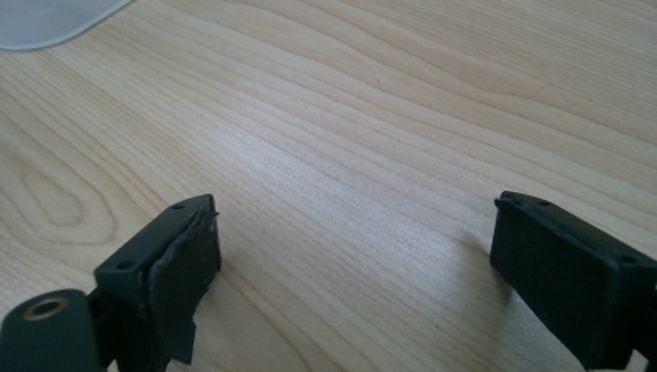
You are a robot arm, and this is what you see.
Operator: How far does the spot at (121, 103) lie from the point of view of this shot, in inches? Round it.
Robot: Estimated at 5in.
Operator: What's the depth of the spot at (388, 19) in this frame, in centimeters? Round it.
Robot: Around 16cm.
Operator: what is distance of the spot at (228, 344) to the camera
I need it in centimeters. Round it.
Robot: It's 9cm away.
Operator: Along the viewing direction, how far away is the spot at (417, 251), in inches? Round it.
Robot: Somewhere near 4in.
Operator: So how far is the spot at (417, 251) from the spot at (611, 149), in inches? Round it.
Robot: Close to 3in.
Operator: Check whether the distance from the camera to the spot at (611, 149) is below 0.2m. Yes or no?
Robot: yes
